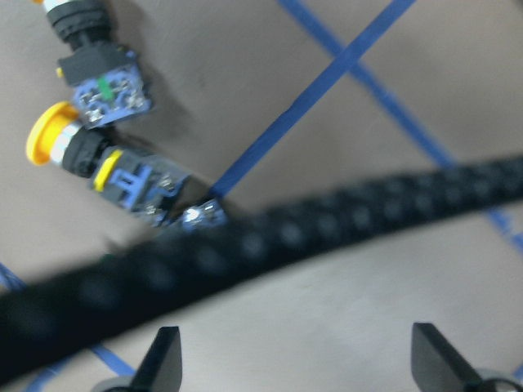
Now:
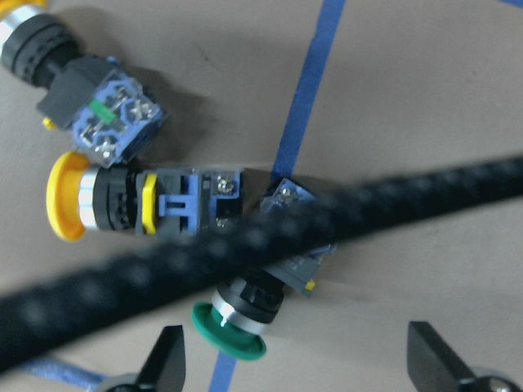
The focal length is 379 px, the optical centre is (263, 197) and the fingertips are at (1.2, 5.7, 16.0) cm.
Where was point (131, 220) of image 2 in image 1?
[88, 173]
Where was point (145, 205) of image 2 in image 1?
[102, 170]
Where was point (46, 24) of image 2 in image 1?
[95, 7]
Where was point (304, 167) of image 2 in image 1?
[235, 196]
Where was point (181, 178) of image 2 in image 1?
[138, 164]
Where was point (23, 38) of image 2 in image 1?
[73, 10]
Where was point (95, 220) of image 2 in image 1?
[61, 160]
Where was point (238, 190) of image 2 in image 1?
[176, 191]
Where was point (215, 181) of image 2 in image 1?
[162, 177]
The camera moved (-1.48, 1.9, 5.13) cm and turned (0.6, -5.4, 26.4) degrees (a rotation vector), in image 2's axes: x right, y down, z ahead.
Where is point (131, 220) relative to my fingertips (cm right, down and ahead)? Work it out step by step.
Same point in image 1: (88, 173)
Lens distortion: small
Without the rotation = (88, 173) rotated by (-0.6, 5.4, -26.4) degrees = (137, 247)
Parallax in y = 247 − 220 = 27 px
Pixels from centre = 247 − 197 = 50 px
Depth = (focal length × move down − pixels from centre × move ahead) ÷ parallax = (379 × 1.9 − 50 × 5.13) ÷ 27 = (720.1 − 256.5) ÷ 27 = 463.6 ÷ 27 = 17.2 cm
Right of the camera = (x − centre x) × depth ÷ focal length = (131 − 263) × 17.2 ÷ 379 = -6.0 cm
Down from the camera = (y − centre y) × depth ÷ focal length = (220 − 197) × 17.2 ÷ 379 = 1.0 cm
Offset = (right, down, depth) − fingertips = (-6.0, 1.0, 17.2) − (1.2, 5.7, 16.0) = (-7.2, -4.7, 1.2) cm
Would the fingertips close on that exact spot? no
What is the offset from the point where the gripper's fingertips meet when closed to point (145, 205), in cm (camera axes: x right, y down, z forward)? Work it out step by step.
Same point in image 1: (102, 170)
Lens distortion: small
Without the rotation = (102, 170) rotated by (-0.6, 5.4, -26.4) degrees = (147, 239)
Parallax in y = 239 − 205 = 34 px
Pixels from centre = 239 − 197 = 42 px
Depth = (focal length × move down − pixels from centre × move ahead) ÷ parallax = (379 × 1.9 − 42 × 5.13) ÷ 34 = (720.1 − 215.46) ÷ 34 = 504.64 ÷ 34 = 14.8 cm
Right of the camera = (x − centre x) × depth ÷ focal length = (145 − 263) × 14.8 ÷ 379 = -4.6 cm
Down from the camera = (y − centre y) × depth ÷ focal length = (205 − 197) × 14.8 ÷ 379 = 0.3 cm
Offset = (right, down, depth) − fingertips = (-4.6, 0.3, 14.8) − (1.2, 5.7, 16.0) = (-5.8, -5.4, -1.2) cm
Would the fingertips close on that exact spot? no
